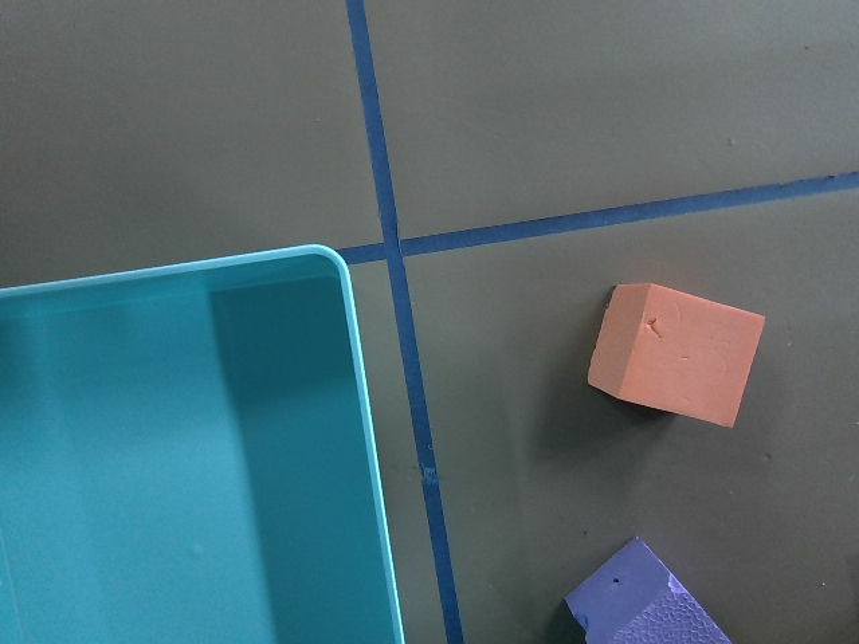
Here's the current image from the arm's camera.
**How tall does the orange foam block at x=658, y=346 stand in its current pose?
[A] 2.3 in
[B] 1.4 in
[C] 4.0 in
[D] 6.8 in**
A

